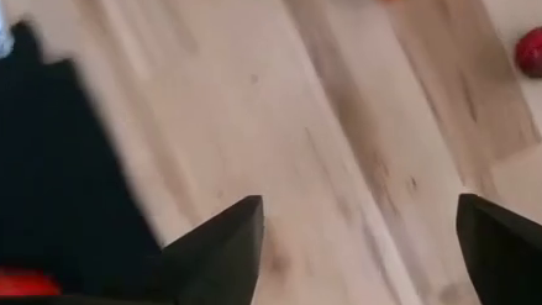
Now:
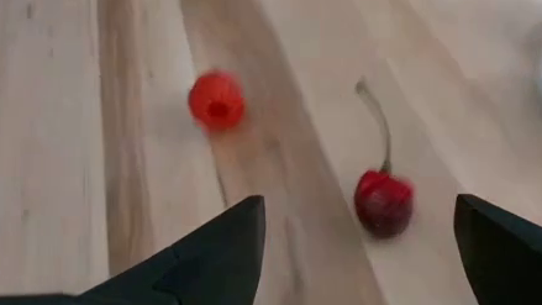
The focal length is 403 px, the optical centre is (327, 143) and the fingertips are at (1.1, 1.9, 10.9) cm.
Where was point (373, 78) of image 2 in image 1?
out of view
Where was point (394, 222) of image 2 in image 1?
out of view
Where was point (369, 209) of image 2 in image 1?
[529, 61]
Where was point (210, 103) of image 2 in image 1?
out of view
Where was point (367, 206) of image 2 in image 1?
[528, 59]
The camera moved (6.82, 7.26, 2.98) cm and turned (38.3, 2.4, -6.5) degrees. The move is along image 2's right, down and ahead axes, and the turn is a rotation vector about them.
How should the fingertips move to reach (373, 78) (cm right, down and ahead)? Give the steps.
Match in image 1: out of view, so can't triangulate
Depth by eye ≈ 18.4 cm
Right of the camera = (x - centre x) · depth / focal length = (373 - 327) · 18.4 / 403 = 2.1 cm
Down from the camera = (y - centre y) · depth / focal length = (78 - 143) · 18.4 / 403 = -3.0 cm
From the fingertips = (right, down, depth) - fingertips = (2.1, -3.0, 18.4) - (1.1, 1.9, 10.9) = (1.0, -4.9, 7.5) cm
Between the fingers? no
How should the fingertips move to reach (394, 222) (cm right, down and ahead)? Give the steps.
Match in image 1: out of view, so can't triangulate
Depth by eye ≈ 13.6 cm
Right of the camera = (x - centre x) · depth / focal length = (394 - 327) · 13.6 / 403 = 2.3 cm
Down from the camera = (y - centre y) · depth / focal length = (222 - 143) · 13.6 / 403 = 2.7 cm
From the fingertips = (right, down, depth) - fingertips = (2.3, 2.7, 13.6) - (1.1, 1.9, 10.9) = (1.2, 0.8, 2.7) cm
Between the fingers? no
